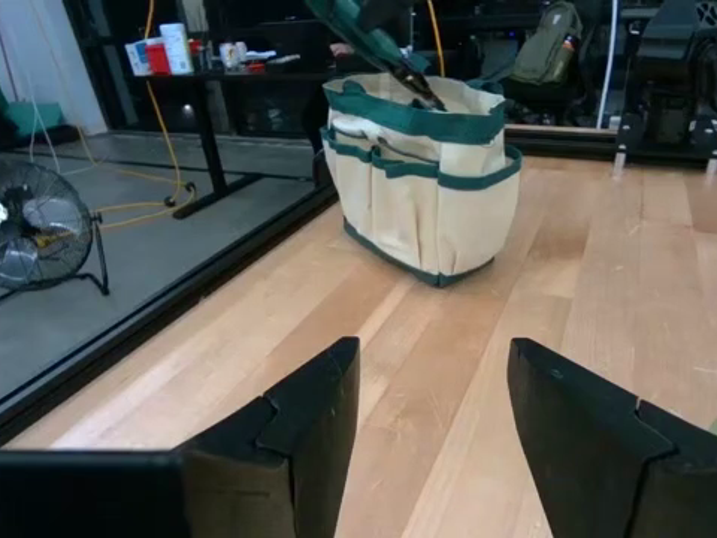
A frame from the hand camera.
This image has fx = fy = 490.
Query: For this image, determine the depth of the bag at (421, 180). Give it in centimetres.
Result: The distance between the lens and the bag at (421, 180) is 36 cm.
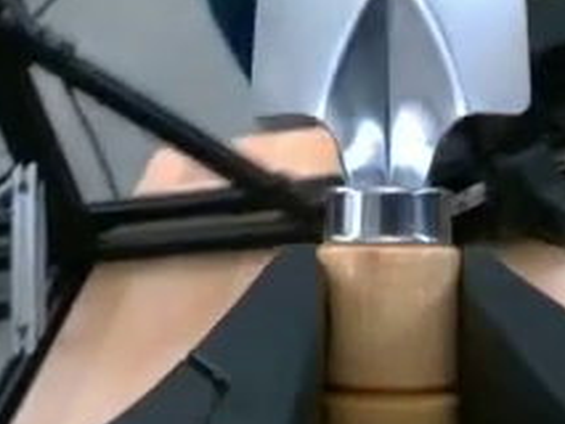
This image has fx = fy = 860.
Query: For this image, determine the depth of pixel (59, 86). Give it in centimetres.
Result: The distance between the lens and pixel (59, 86) is 75 cm.
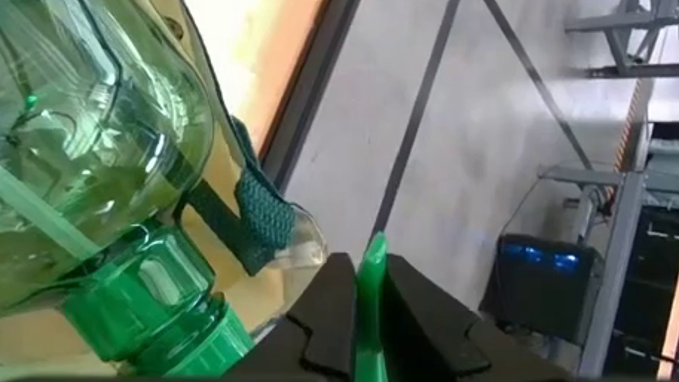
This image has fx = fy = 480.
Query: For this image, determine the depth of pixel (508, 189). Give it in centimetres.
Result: The distance between the lens and pixel (508, 189) is 265 cm.
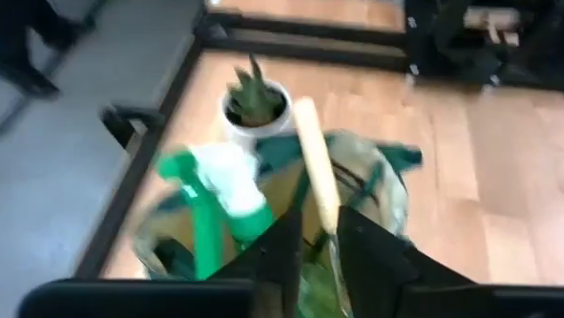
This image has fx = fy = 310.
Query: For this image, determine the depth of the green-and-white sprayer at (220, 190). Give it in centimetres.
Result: The distance between the lens and the green-and-white sprayer at (220, 190) is 17 cm.
